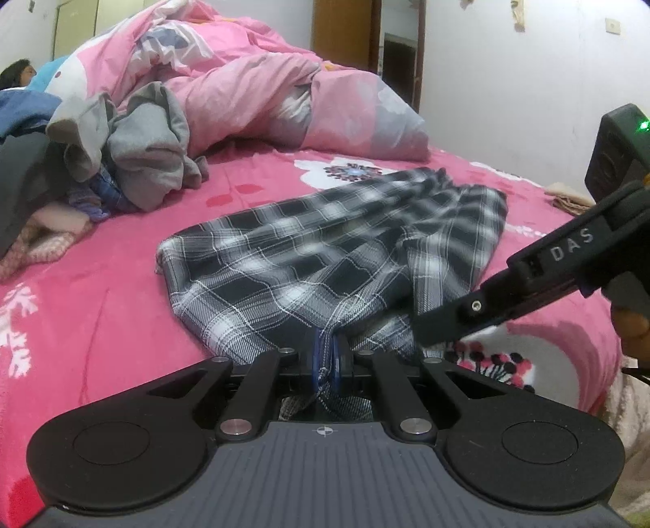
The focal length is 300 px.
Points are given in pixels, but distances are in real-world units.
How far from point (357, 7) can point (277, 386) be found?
2996 mm

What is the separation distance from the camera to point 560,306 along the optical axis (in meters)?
0.22

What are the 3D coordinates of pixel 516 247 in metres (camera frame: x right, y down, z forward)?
(0.226, -0.023, 0.311)

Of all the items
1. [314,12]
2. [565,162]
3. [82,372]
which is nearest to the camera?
[82,372]

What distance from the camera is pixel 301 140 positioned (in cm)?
70.8

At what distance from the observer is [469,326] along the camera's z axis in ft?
0.47

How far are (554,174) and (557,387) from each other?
155.0 centimetres

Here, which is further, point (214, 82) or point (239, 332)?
point (214, 82)

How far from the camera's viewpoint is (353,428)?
6.1 centimetres

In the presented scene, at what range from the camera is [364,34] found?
85.18 inches

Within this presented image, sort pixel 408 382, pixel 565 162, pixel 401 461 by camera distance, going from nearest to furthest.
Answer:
pixel 401 461
pixel 408 382
pixel 565 162

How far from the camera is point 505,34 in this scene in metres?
1.13

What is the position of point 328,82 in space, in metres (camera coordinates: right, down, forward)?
(0.004, -0.459, 0.658)

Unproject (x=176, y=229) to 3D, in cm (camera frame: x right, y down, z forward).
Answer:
(-18.0, -4.6, 33.2)

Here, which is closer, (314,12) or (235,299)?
(235,299)

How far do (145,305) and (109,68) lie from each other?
2.134ft

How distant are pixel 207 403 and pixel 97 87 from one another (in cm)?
73.2

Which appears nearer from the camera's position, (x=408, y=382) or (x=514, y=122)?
(x=408, y=382)

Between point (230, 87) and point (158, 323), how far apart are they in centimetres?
58.8

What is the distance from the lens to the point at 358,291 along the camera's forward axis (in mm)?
199

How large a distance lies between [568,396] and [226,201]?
1.482 ft

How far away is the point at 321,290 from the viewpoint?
20.0 centimetres

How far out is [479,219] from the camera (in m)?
0.31
